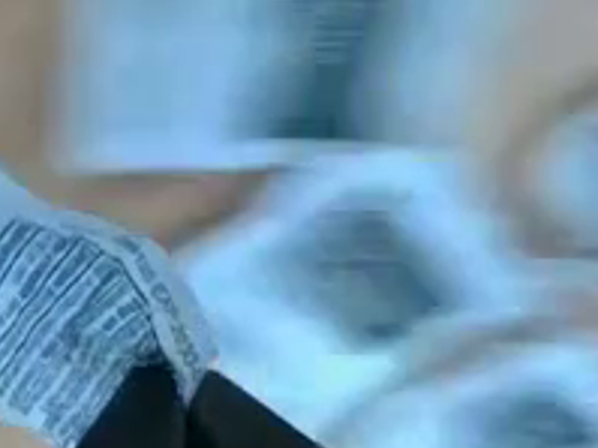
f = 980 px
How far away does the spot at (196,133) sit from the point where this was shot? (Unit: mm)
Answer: approximately 141 millimetres
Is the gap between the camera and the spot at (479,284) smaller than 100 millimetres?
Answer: no
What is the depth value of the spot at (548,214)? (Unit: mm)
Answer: approximately 166 millimetres
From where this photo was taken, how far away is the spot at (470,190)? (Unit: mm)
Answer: approximately 159 millimetres
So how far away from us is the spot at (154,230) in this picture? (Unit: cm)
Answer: approximately 14.9 centimetres
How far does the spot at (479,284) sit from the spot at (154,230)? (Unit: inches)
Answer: approximately 2.2 inches
